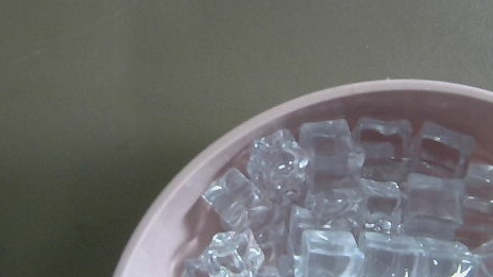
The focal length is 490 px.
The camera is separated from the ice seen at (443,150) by 21 cm.
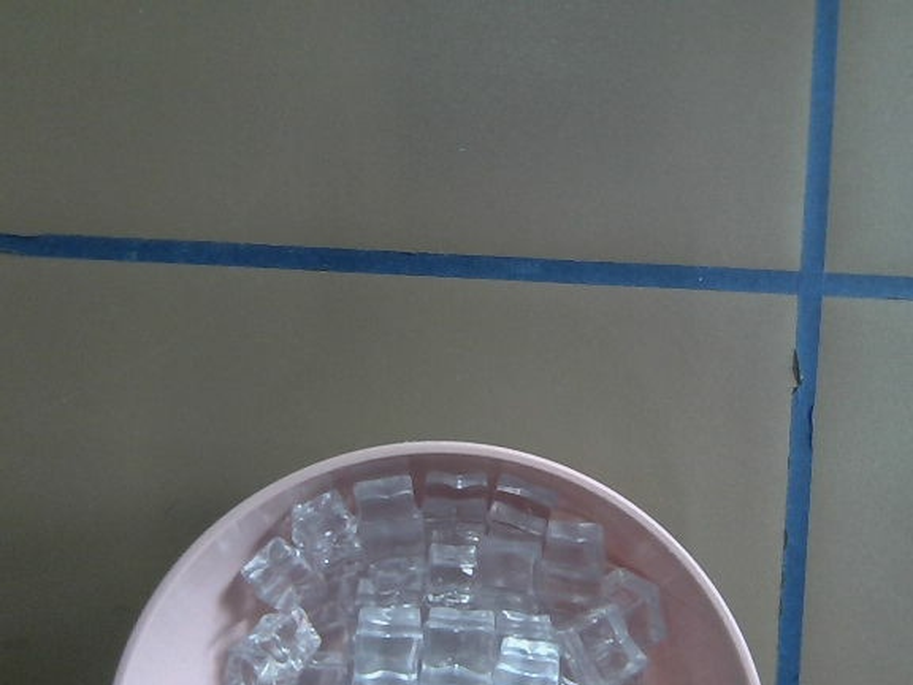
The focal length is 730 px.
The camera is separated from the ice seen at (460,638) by 26 cm.
